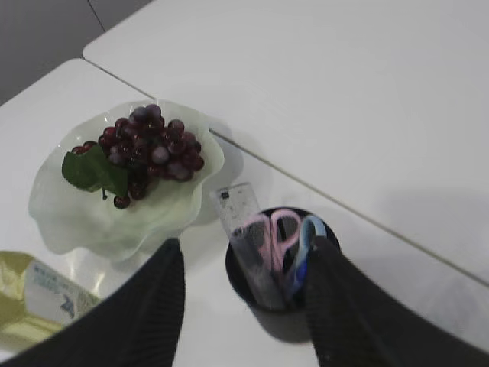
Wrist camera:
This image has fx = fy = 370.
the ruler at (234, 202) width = 29 millimeters
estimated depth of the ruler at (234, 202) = 256 millimeters
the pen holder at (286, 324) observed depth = 268 millimeters
